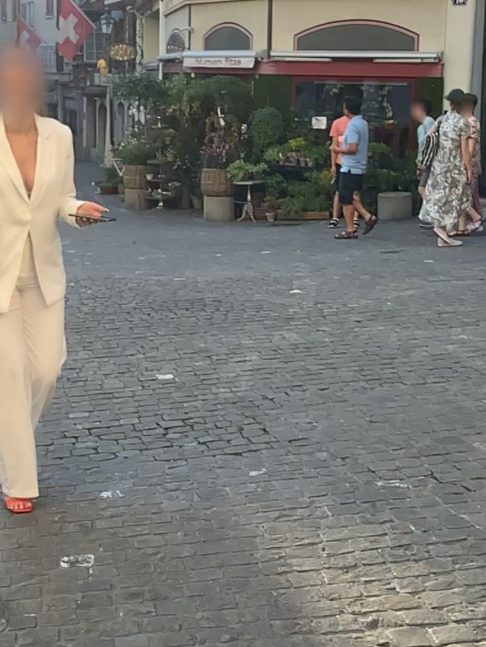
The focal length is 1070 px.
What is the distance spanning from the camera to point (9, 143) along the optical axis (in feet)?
12.0

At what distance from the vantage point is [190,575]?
332cm

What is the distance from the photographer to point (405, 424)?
15.7 feet

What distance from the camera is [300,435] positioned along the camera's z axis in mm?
4712

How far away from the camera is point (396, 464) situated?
4.28 meters

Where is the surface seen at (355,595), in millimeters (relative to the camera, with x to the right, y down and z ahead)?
(324, 780, 3160)

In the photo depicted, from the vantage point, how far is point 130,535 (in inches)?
144

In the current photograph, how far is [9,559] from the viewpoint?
3.49 metres

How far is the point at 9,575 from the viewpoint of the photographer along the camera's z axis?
3369mm

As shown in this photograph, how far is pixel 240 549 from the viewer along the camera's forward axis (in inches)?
138
